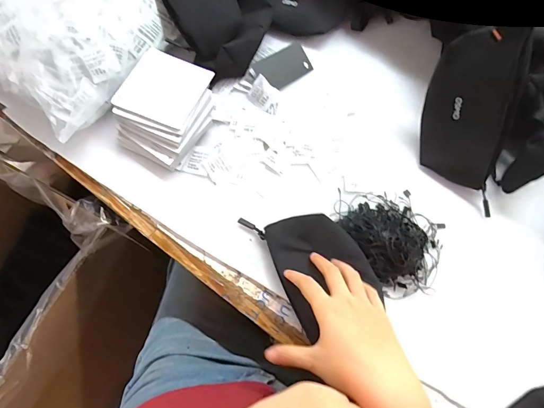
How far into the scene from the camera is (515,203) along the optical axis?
17.71 inches

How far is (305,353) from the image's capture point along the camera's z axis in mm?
309

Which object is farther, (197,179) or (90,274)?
(90,274)

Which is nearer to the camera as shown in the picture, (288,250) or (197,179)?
(288,250)

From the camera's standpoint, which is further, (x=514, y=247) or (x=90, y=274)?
(x=90, y=274)

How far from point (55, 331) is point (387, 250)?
57.8cm

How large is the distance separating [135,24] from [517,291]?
24.49 inches

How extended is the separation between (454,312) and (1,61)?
684mm

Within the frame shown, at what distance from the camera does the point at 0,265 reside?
924mm

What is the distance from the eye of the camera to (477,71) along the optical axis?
1.333 feet

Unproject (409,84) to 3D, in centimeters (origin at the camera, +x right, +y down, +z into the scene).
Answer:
(21.4, -18.6, 53.1)

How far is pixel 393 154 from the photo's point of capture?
0.476 meters

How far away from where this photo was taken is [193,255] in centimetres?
44.4

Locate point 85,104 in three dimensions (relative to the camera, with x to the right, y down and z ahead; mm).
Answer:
(-252, -134, 462)

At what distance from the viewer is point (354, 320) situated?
0.302m

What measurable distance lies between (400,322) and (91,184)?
0.451 m

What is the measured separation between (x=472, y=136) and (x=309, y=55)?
0.885 ft

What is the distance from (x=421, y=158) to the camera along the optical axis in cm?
47.4

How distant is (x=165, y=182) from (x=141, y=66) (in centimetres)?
16.5

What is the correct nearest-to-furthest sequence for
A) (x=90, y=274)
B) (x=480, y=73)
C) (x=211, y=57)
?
(x=480, y=73), (x=211, y=57), (x=90, y=274)

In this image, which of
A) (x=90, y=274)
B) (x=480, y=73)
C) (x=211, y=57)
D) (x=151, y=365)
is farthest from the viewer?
(x=90, y=274)

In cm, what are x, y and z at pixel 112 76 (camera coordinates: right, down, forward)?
(-22.5, -18.0, 48.1)

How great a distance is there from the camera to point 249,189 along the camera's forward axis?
0.470 meters
